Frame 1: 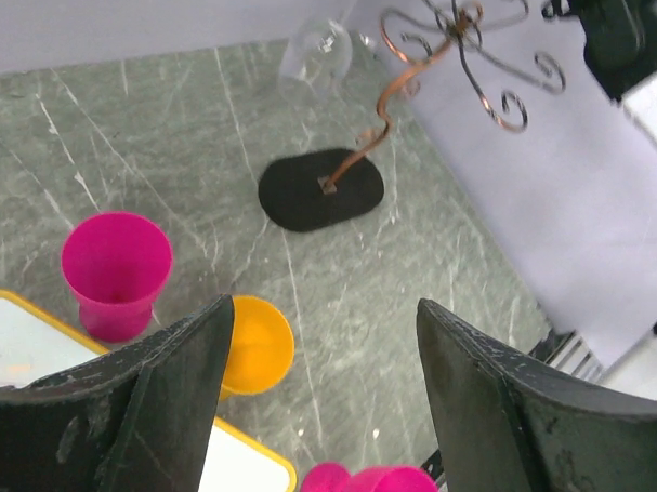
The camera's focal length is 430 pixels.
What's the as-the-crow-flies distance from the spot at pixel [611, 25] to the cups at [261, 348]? 0.405 metres
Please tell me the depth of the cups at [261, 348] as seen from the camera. 0.415 metres
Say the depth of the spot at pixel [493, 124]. 0.773 metres
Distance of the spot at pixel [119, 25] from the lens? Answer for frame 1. 0.557 metres
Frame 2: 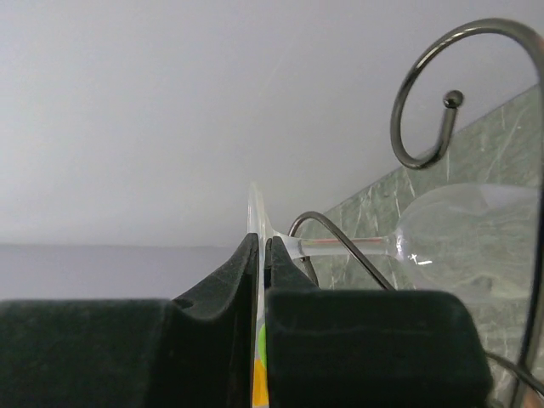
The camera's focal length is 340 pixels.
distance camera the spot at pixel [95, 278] 0.819 metres
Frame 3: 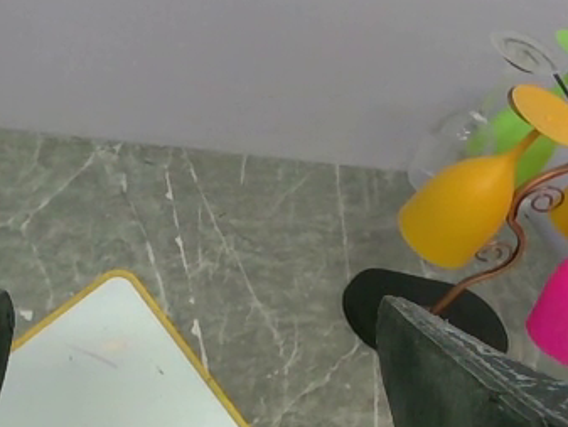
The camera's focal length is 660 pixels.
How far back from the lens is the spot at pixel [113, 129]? 0.833 metres
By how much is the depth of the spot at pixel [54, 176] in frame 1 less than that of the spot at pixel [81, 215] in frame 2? 0.149 metres
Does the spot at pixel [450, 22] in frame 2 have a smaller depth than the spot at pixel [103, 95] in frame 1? yes
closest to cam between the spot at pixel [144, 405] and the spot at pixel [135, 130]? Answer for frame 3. the spot at pixel [144, 405]
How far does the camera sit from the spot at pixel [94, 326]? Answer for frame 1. 0.427 metres
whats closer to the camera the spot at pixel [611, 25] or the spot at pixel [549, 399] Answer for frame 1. the spot at pixel [549, 399]
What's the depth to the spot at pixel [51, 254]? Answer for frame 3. 0.688 metres
